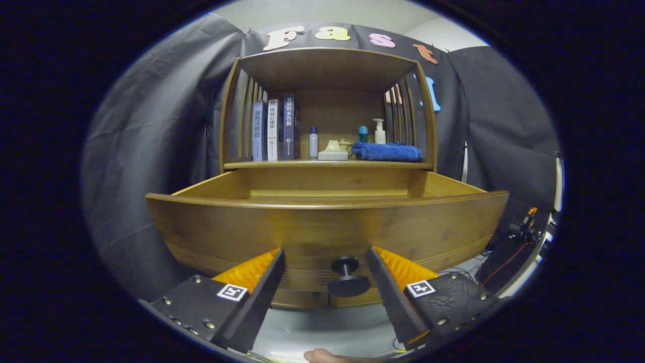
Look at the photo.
Input: Say which is nearer to the lens: pixel [383, 196] or pixel [235, 122].
[a] pixel [383, 196] [b] pixel [235, 122]
Output: a
Input: What's the z-distance of the countertop located at [327, 164] from the camera?
[a] 95 cm [b] 35 cm [c] 58 cm
Output: b
Input: For this image, is pixel [192, 141] less than 100 cm away from the camera?
[a] No [b] Yes
Output: b
Input: Work out which of the wooden cabinet located at [327, 66] and the teal-capped bottle located at [363, 133] is closer to the camera.
[a] the wooden cabinet [b] the teal-capped bottle
Output: a
